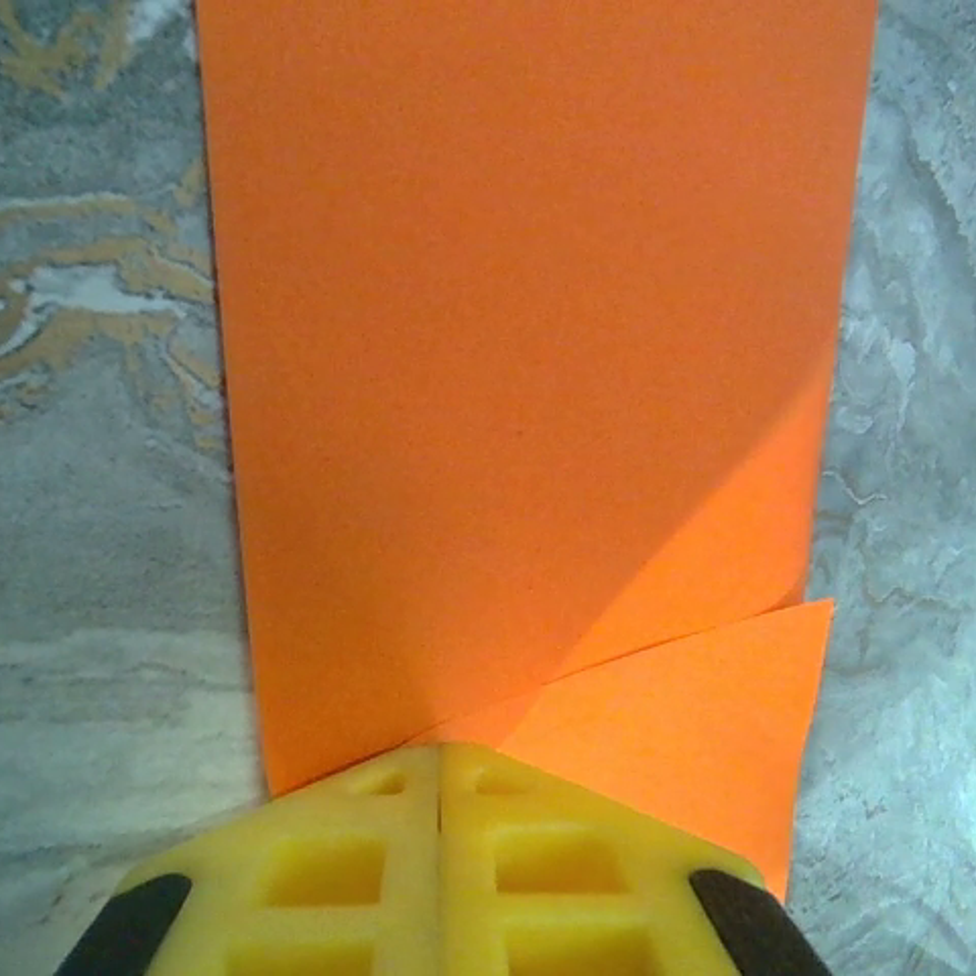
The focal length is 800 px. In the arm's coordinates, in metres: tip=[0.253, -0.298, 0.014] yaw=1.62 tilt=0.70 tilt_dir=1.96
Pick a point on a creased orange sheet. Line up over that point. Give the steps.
Creased orange sheet: at (529, 238)
Spot straight below the gripper: (425, 784)
Error right in the image ≈ 0.013 m
Error up in the image ≈ 0.061 m
Image right, in the arm's axes = (cos(yaw), sin(yaw)) = (cos(1.62), sin(1.62)) = (-0.049, 0.999)
Image up, in the arm's axes = (-sin(yaw), cos(yaw)) = (-0.999, -0.049)
Move = error right × image right + error up × image up = 0.013 × (-0.049, 0.999) + 0.061 × (-0.999, -0.049) = (-0.062, 0.010) m
New position = tip + move = (0.253, -0.298) + (-0.062, 0.010) = (0.191, -0.288) m
Distance to move = √((-0.062)² + 0.010²) = 0.063 m
Already lined up (within 0.02 m)? 0.063 ≥ 0.02, so no
